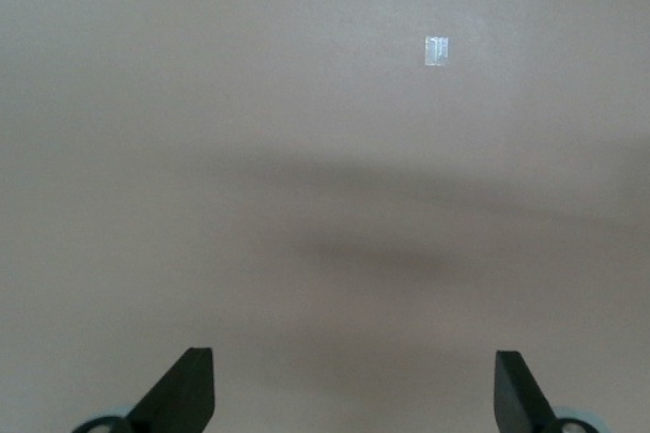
Question: what's the side-to-side gap from the fingers to the small white square
Measure in cm. Count left as positive.
Answer: -6.3

Question: Could you estimate how far the small white square is from the camera? Measure in cm.
Answer: 51.5

Question: In the hand cam, gripper up or down to aim squarely at the small white square?
Answer: up

